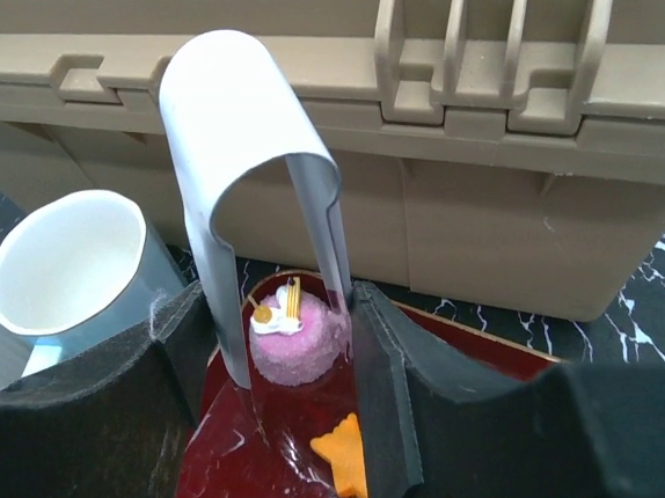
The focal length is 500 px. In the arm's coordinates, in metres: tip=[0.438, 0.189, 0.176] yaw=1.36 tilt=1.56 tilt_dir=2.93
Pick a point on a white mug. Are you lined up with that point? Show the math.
White mug: at (82, 277)
Where the gripper would land if lowered straight down: (349, 447)
Gap right in the picture ≈ -0.110 m
Gap up in the picture ≈ 0.055 m
Picture right, in the arm's axes = (cos(yaw), sin(yaw)) = (cos(1.36), sin(1.36)) = (0.209, 0.978)
Picture up, in the arm's axes = (-sin(yaw), cos(yaw)) = (-0.978, 0.209)
Move = gap right × picture right + gap up × picture up = -0.110 × (0.209, 0.978) + 0.055 × (-0.978, 0.209) = (-0.077, -0.096) m
New position = tip + move = (0.438, 0.189) + (-0.077, -0.096) = (0.361, 0.093) m
Distance to move = √((-0.077)² + (-0.096)²) = 0.123 m
Lined up (within 0.02 m)? 0.123 ≥ 0.02, so no
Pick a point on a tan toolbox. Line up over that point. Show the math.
Tan toolbox: at (539, 88)
Where the gripper would land if lowered straight down: (349, 447)
Gap right in the picture ≈ 0.085 m
Gap up in the picture ≈ 0.045 m
Picture right, in the arm's axes = (cos(yaw), sin(yaw)) = (cos(1.36), sin(1.36)) = (0.209, 0.978)
Picture up, in the arm's axes = (-sin(yaw), cos(yaw)) = (-0.978, 0.209)
Move = gap right × picture right + gap up × picture up = 0.085 × (0.209, 0.978) + 0.045 × (-0.978, 0.209) = (-0.026, 0.093) m
New position = tip + move = (0.438, 0.189) + (-0.026, 0.093) = (0.412, 0.282) m
Distance to move = √((-0.026)² + 0.093²) = 0.097 m
Already lined up (within 0.02 m)? 0.097 ≥ 0.02, so no
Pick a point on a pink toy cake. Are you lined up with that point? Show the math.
Pink toy cake: at (293, 354)
Where the gripper would land if lowered straight down: (349, 447)
Gap right in the picture ≈ -0.025 m
Gap up in the picture ≈ 0.043 m
Picture right, in the arm's axes = (cos(yaw), sin(yaw)) = (cos(1.36), sin(1.36)) = (0.209, 0.978)
Picture up, in the arm's axes = (-sin(yaw), cos(yaw)) = (-0.978, 0.209)
Move = gap right × picture right + gap up × picture up = -0.025 × (0.209, 0.978) + 0.043 × (-0.978, 0.209) = (-0.047, -0.015) m
New position = tip + move = (0.438, 0.189) + (-0.047, -0.015) = (0.391, 0.174) m
Distance to move = √((-0.047)² + (-0.015)²) = 0.049 m
Lined up (within 0.02 m)? 0.049 ≥ 0.02, so no
